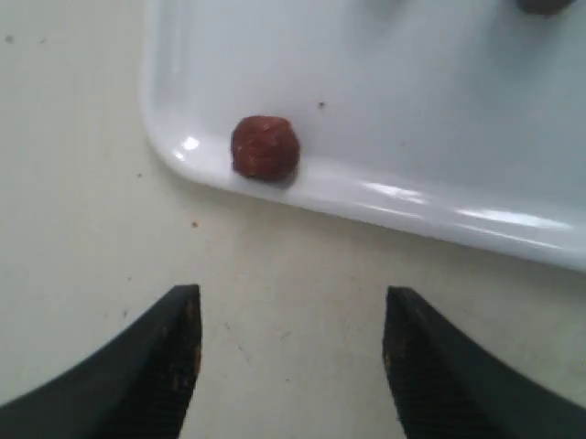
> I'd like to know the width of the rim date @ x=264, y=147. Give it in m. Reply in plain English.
In reality, the rim date @ x=264, y=147 is 0.03 m wide.
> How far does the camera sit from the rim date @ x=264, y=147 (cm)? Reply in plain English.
The distance between the lens and the rim date @ x=264, y=147 is 17 cm.
